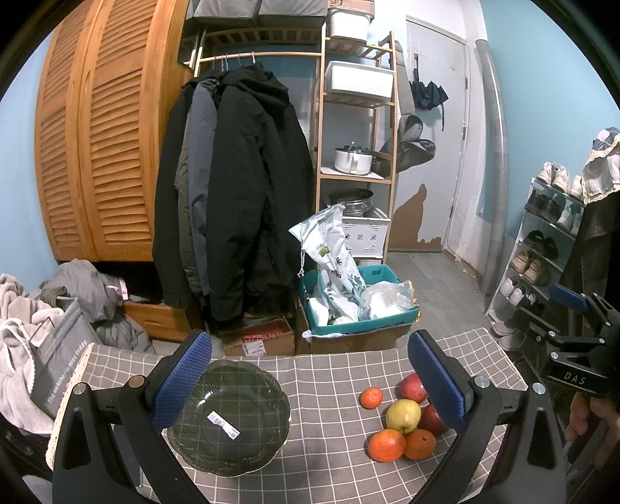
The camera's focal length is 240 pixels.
The camera sees pixel (283, 324) at a depth of 92 cm.
Taking pixel (176, 326) as the reference, pixel (483, 121) is farther away by 36 cm.
The image puts pixel (288, 384) at a depth of 44 cm.
The real-world distance between pixel (324, 452) and pixel (176, 326) is approximately 80 cm.
Looking through the camera, pixel (279, 159) is about 64 cm away.
Pixel (444, 331) sits 110 cm from the camera.
